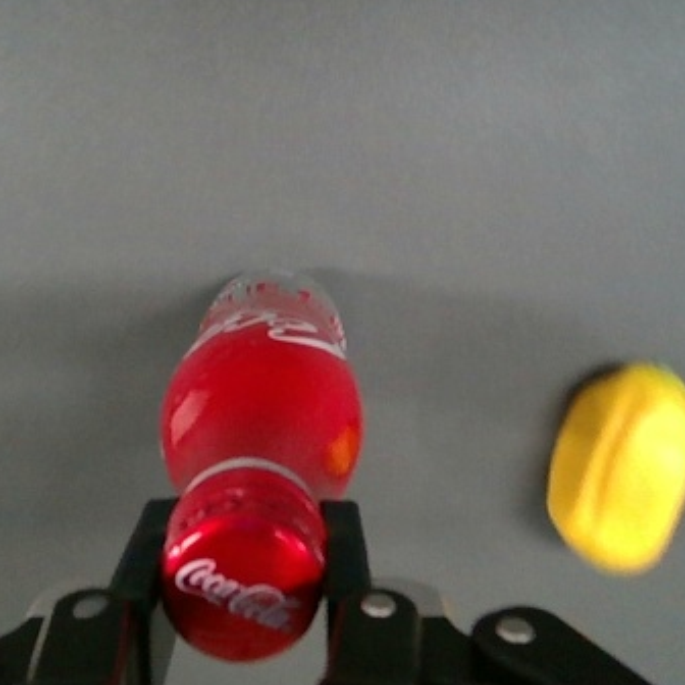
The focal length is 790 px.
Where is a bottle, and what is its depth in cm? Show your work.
Position in the image: (261, 423)
Edge pixels: (168, 465), (353, 465)
Span in the image = 353 − 168 = 185 px
Actual span ≈ 4.2 cm
Depth = focal length × actual span / span in the image = 790 × 4.2 / 185 = 17.9 cm
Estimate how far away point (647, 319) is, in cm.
32.3
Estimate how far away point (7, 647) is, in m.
0.10
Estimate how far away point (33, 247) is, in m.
0.32
